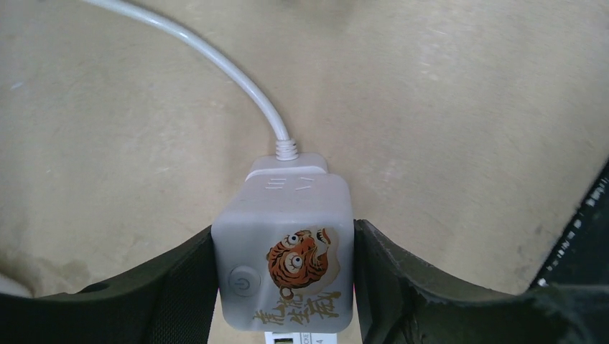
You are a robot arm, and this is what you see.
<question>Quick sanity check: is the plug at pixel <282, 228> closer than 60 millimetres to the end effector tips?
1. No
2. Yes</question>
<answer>2</answer>
